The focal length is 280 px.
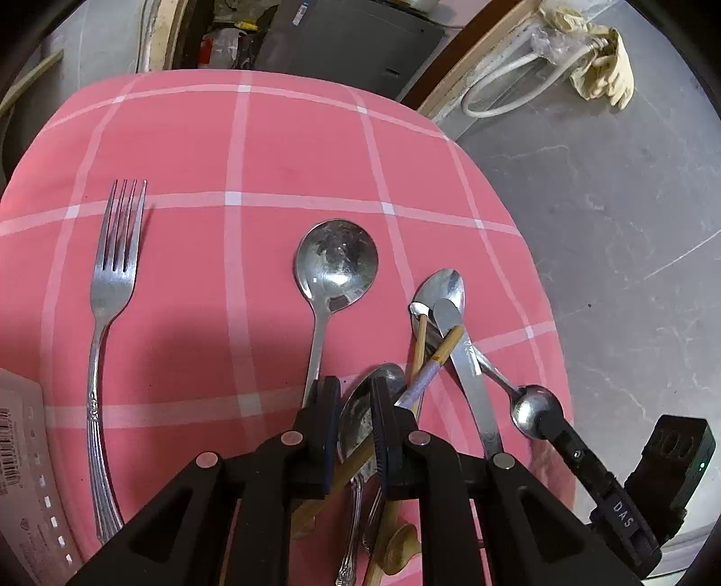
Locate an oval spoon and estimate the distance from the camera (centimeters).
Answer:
[444,284], 16.6 centimeters

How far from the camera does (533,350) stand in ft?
0.625

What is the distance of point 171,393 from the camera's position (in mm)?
93

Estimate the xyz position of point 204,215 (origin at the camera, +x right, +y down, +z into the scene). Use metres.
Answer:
(-0.079, -0.052, 0.123)

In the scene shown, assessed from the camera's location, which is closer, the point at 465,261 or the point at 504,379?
the point at 504,379

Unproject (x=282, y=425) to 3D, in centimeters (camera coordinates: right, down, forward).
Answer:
(-3.2, 4.9, 11.1)

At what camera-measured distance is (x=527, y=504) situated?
5.1cm

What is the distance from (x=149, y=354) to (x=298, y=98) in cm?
20.8

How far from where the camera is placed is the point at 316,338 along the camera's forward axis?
13.2 cm

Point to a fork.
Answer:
(112, 291)

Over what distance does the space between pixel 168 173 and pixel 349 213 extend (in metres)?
0.115

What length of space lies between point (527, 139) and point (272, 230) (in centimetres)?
73.5

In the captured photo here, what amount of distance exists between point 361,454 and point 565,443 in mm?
139

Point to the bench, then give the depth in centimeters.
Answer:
(280,149), 15.2 centimeters

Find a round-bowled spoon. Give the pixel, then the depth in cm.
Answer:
[336, 262], 13.2 cm

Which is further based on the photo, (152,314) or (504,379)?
(504,379)

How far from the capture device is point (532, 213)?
1.830 feet

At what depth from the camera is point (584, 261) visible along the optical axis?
463 millimetres

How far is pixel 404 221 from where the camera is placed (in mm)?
185

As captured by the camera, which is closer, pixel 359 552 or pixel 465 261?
pixel 359 552

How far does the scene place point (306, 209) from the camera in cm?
15.3

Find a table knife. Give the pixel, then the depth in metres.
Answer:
[469,365], 0.155 metres
